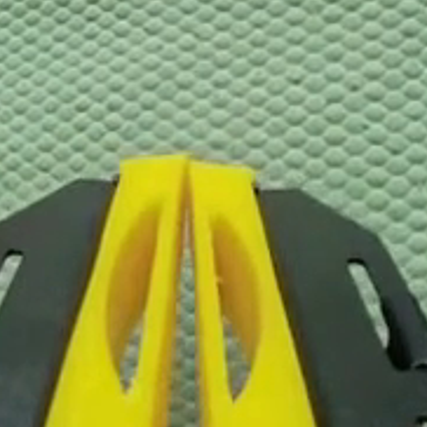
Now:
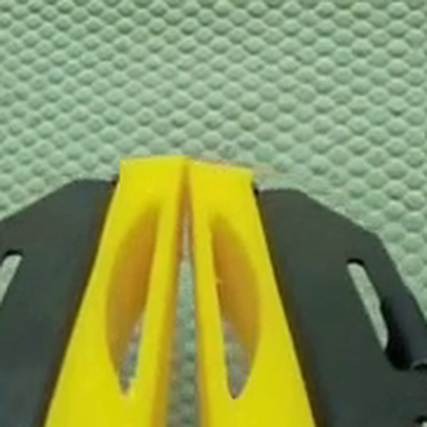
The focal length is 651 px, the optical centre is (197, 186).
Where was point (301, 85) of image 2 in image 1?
[199, 61]
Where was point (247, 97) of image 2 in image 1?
[147, 77]
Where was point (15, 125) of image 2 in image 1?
out of view
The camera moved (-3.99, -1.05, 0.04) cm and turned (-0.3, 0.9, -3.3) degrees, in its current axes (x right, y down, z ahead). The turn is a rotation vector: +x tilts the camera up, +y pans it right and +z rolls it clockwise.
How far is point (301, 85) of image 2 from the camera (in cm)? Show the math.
Same point in image 1: (199, 61)
Lens distortion: small
With the camera's turn undone = (199, 61) rotated by (0.3, -0.9, 3.3) degrees = (196, 57)
Parallax in x = 196 − 301 = -105 px
Pixels from centre = 196 − 197 = -1 px
Depth = (focal length × move right − pixels from centre × move ahead) / parallax = (651 × (-3.99) − (-1) × 0.04) / (-105) = (-2597.49 − (-0.04)) / (-105) = -2597.45 / (-105) = 24.7 cm
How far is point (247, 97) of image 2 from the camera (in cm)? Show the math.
Same point in image 1: (147, 77)
Lens distortion: small
With the camera's turn undone = (147, 77) rotated by (0.3, -0.9, 3.3) degrees = (143, 70)
Parallax in x = 143 − 247 = -104 px
Pixels from centre = 143 − 197 = -54 px
Depth = (focal length × move right − pixels from centre × move ahead) / parallax = (651 × (-3.99) − (-54) × 0.04) / (-104) = (-2597.49 − (-2.16)) / (-104) = -2595.33 / (-104) = 25.0 cm
